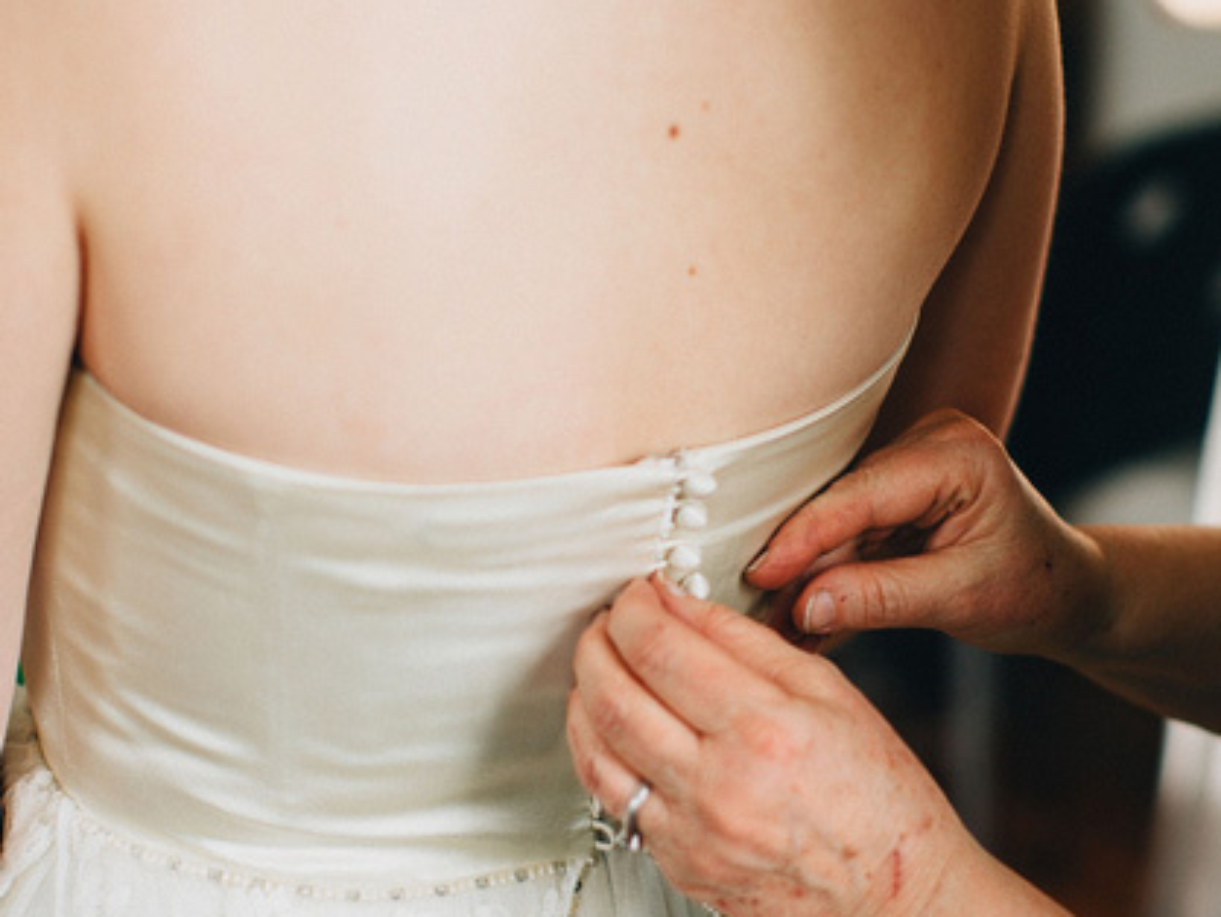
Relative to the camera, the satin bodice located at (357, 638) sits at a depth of 80 centimetres.
